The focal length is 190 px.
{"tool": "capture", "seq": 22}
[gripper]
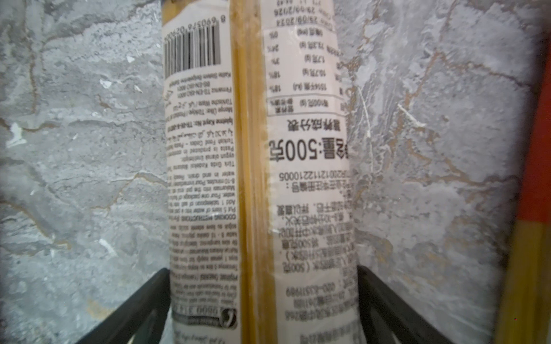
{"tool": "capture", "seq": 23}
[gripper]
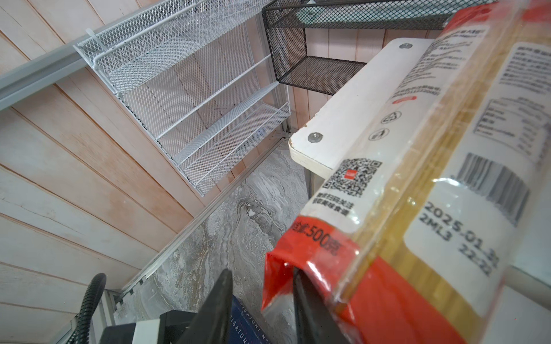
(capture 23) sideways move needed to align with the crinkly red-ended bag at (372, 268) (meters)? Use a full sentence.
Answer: The lateral offset of the crinkly red-ended bag at (372, 268) from the gripper fingertips is 0.044 meters to the right.
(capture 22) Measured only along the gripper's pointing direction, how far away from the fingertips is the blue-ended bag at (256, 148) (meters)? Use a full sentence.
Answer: Only counting the approach direction, the blue-ended bag at (256, 148) is forward of the fingertip plane by 0.007 meters.
